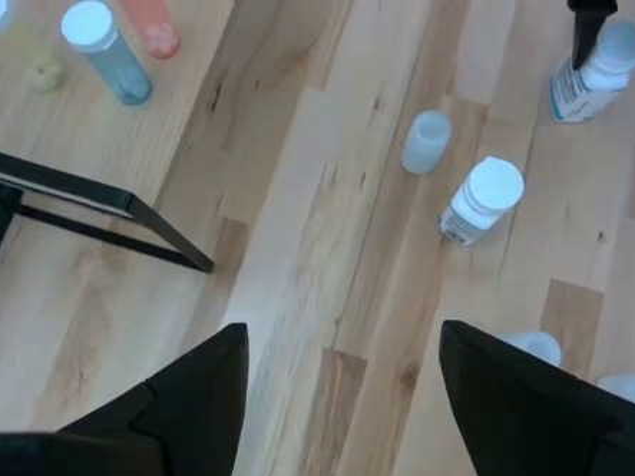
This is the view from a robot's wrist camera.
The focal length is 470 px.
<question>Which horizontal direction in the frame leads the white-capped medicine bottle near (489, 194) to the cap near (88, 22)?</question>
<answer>left</answer>
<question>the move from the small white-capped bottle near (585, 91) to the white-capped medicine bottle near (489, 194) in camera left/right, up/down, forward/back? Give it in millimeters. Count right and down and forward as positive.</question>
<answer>-100, +93, -47</answer>
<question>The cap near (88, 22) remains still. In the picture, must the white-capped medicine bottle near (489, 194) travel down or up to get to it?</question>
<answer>up</answer>
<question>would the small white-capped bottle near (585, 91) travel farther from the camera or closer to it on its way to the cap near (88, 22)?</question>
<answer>closer</answer>
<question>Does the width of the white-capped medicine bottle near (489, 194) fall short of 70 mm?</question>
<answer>yes</answer>
